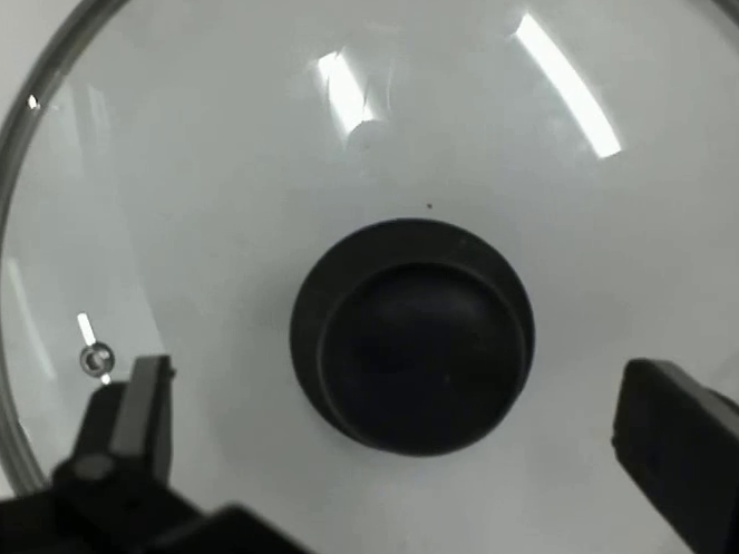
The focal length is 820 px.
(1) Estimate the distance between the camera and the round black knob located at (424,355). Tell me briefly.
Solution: Approximately 19.5 cm.
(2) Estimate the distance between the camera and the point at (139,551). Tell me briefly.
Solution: Approximately 9.3 cm.
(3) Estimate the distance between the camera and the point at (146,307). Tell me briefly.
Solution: Approximately 24.1 cm.
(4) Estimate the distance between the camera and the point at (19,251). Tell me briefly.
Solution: Approximately 23.7 cm.
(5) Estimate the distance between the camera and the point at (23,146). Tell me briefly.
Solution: Approximately 23.4 cm.
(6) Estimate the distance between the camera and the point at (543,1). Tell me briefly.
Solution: Approximately 23.4 cm.
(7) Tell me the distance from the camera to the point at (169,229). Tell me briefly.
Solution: It's 23.9 cm away.
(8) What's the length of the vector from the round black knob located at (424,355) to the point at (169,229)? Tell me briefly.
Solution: I'd say 9.0 cm.
